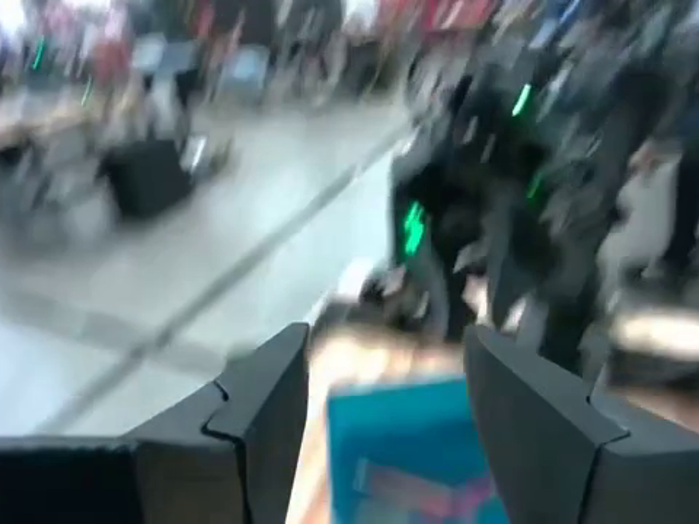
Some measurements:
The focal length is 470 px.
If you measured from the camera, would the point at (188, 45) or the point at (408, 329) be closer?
For the point at (188, 45) versus the point at (408, 329), closer to the camera is the point at (408, 329).
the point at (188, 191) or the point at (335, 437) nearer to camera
Checking the point at (188, 191) against the point at (335, 437), the one with less depth is the point at (335, 437).
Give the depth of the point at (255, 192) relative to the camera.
The range from the camera to the point at (255, 192) is 4.04 m.
